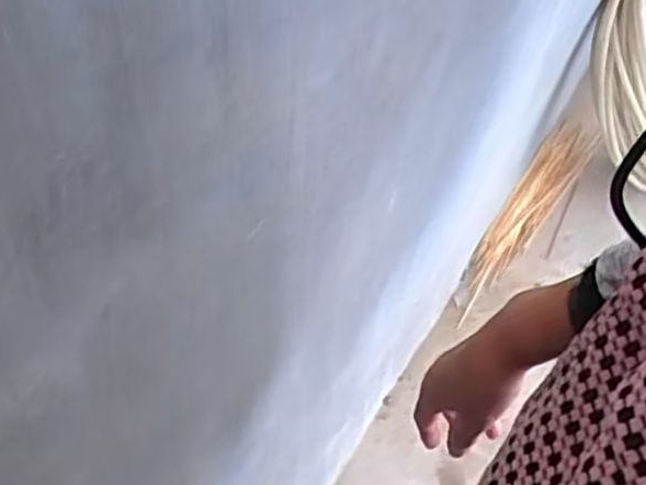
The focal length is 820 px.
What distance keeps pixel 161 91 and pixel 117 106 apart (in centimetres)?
2.9

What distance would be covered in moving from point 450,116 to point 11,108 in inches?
26.04

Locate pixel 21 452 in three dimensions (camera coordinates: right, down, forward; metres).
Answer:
(-0.153, 0.106, 0.411)

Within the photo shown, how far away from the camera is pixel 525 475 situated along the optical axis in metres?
0.315

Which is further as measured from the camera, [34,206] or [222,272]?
[222,272]

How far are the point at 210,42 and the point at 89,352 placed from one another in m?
0.173

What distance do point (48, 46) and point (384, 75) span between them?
0.373 m

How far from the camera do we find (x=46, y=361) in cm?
39.6

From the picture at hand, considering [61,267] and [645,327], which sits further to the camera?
[61,267]

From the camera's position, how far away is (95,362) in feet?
1.441

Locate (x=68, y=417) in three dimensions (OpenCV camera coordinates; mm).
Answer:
(-136, 94, 435)

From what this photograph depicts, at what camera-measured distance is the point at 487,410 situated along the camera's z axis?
0.601 meters

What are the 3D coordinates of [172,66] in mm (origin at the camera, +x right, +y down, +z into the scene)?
(-70, -82, 381)

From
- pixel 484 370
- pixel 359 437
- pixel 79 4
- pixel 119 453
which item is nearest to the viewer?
pixel 79 4

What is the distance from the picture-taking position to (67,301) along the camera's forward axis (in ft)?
1.285

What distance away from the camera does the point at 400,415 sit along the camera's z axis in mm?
1472

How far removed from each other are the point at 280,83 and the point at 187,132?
0.300 feet

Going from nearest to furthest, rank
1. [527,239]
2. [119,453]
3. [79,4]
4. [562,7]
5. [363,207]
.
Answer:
[79,4], [119,453], [363,207], [562,7], [527,239]

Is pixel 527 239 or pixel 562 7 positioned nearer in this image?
pixel 562 7

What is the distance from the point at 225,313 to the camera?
1.862 feet

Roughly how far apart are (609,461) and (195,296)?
30.4 cm

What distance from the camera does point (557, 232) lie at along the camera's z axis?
5.479 feet

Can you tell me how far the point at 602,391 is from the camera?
0.968ft
